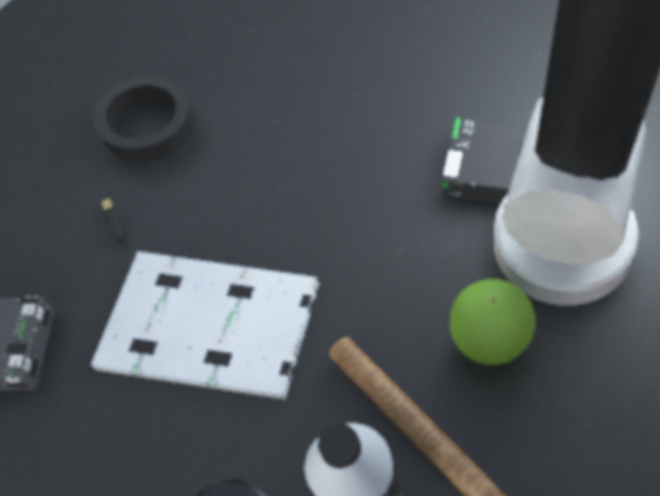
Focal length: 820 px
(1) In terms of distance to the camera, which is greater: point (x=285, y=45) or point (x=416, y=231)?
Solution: point (x=285, y=45)
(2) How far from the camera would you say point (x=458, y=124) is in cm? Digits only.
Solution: 89.2
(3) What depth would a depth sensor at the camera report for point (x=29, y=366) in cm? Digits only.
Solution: 81.7
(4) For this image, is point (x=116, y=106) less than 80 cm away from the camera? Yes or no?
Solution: No.
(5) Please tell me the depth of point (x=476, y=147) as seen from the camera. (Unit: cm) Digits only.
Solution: 87.1
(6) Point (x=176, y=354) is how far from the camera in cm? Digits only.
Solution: 81.0
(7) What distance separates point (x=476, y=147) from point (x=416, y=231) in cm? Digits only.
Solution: 11.2
